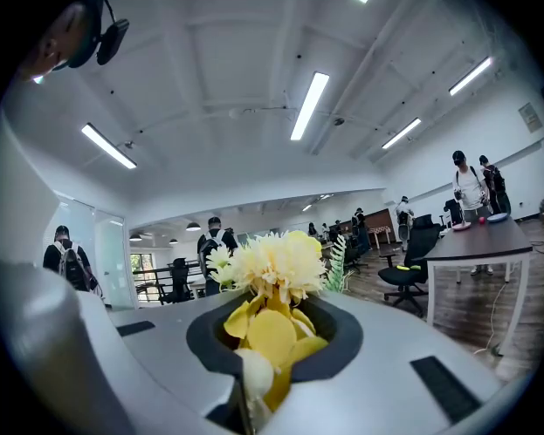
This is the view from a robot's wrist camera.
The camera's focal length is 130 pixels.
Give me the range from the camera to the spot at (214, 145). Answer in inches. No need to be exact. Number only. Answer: 125
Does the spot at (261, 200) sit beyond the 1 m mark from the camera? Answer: Yes
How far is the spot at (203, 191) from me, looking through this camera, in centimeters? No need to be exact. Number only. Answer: 322
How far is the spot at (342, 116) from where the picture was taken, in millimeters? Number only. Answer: 2468
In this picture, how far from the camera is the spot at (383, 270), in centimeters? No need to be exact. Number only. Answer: 136
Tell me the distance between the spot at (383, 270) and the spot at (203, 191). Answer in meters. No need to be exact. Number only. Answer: 4.01
